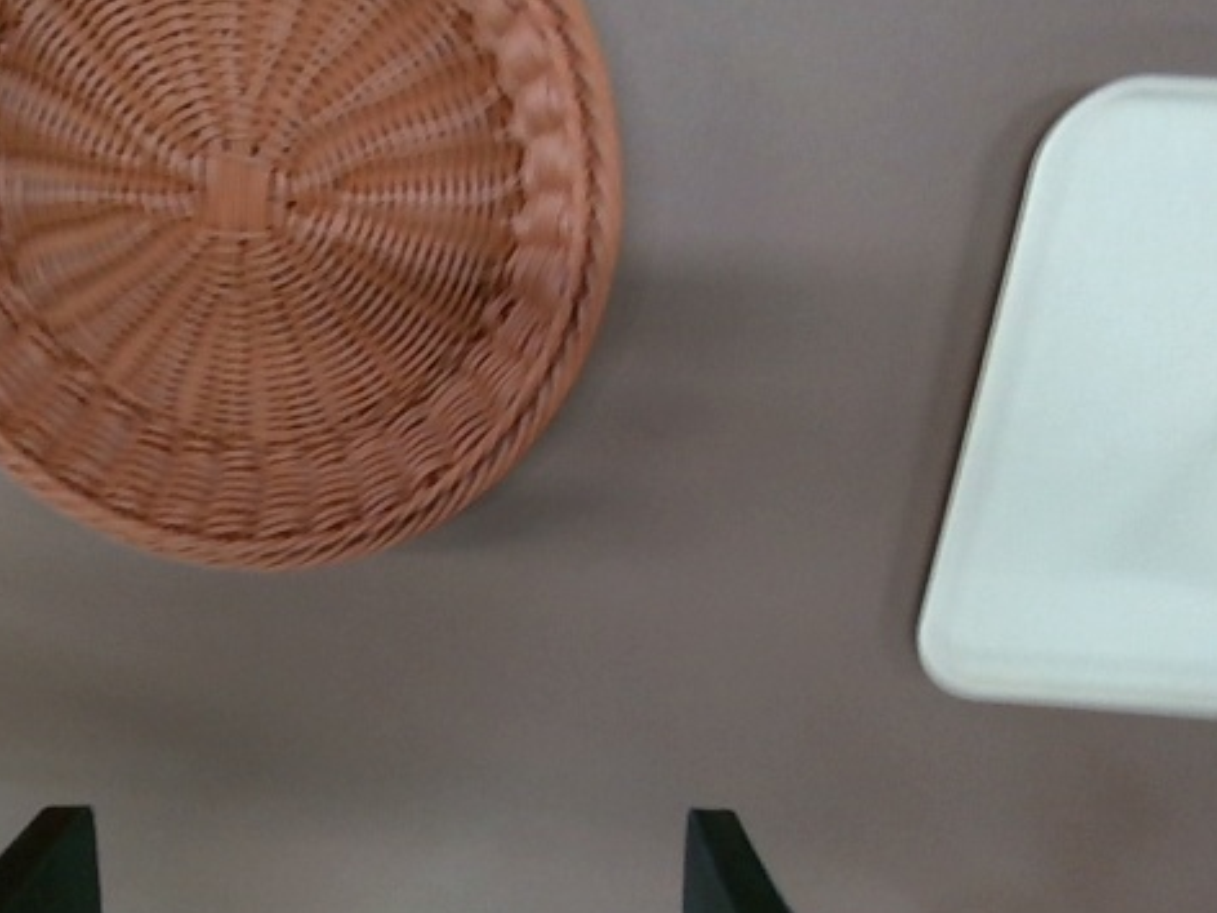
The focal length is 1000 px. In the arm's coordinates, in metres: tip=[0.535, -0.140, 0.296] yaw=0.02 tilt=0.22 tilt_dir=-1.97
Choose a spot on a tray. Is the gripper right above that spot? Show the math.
Tray: at (1138, 426)
Spot straight below the gripper: (493, 418)
Error right in the picture: about 0.267 m
Error up in the picture: about -0.012 m
Picture right, in the arm's axes = (cos(yaw), sin(yaw)) = (cos(0.02), sin(0.02)) = (1.000, 0.020)
Picture up, in the arm's axes = (-sin(yaw), cos(yaw)) = (-0.020, 1.000)
Move = error right * picture right + error up * picture up = 0.267 * (1.000, 0.020) + (-0.012) * (-0.020, 1.000) = (0.267, -0.007) m
Goal = tip + move = (0.535, -0.140) + (0.267, -0.007) = (0.802, -0.147) m
Distance to move = sqrt(0.267^2 + (-0.007)^2) = 0.267 m
Lined up (within 0.02 m)? 0.267 >= 0.02, so no
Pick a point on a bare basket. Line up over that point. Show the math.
Bare basket: at (223, 194)
Spot straight below the gripper: (493, 418)
Error right in the picture: about -0.111 m
Error up in the picture: about 0.081 m
Picture right, in the arm's axes = (cos(yaw), sin(yaw)) = (cos(0.02), sin(0.02)) = (1.000, 0.020)
Picture up, in the arm's axes = (-sin(yaw), cos(yaw)) = (-0.020, 1.000)
Move = error right * picture right + error up * picture up = -0.111 * (1.000, 0.020) + 0.081 * (-0.020, 1.000) = (-0.113, 0.079) m
Goal = tip + move = (0.535, -0.140) + (-0.113, 0.079) = (0.422, -0.061) m
Distance to move = sqrt((-0.113)^2 + 0.079^2) = 0.138 m
Lined up to begin with (within 0.02 m)? 0.138 >= 0.02, so no
